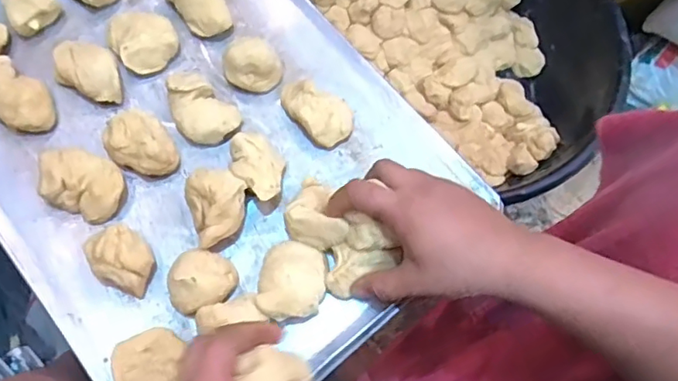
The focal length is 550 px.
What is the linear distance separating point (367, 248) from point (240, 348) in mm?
119

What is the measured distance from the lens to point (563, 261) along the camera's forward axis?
349 millimetres

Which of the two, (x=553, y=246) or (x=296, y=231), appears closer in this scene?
(x=553, y=246)

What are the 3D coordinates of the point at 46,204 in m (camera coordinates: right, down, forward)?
(-0.233, 0.011, 0.440)

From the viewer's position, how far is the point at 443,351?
0.569 metres

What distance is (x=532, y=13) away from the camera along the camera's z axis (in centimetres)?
101.3

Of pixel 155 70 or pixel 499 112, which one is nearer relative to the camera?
pixel 155 70

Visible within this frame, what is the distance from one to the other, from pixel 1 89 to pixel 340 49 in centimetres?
28.3

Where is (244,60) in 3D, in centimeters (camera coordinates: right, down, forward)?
(-7.9, -10.9, 46.3)

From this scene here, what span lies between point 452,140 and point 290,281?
0.560 meters

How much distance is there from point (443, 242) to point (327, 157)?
150 mm

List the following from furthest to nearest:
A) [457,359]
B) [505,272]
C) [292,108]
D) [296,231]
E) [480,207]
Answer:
[457,359] → [292,108] → [296,231] → [480,207] → [505,272]

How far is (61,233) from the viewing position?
0.433 m

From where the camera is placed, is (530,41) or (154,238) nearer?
(154,238)

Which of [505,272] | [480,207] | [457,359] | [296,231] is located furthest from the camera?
[457,359]

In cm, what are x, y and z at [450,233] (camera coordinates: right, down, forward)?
(7.3, 2.8, 36.2)

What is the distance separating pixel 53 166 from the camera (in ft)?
1.391

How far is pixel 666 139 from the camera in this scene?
1.678 ft

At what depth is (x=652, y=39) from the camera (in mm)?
983

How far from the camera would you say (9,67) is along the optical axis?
45.9 centimetres

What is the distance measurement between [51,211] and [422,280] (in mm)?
297

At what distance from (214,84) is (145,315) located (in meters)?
0.206

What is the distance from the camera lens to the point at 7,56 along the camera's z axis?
46.5 cm
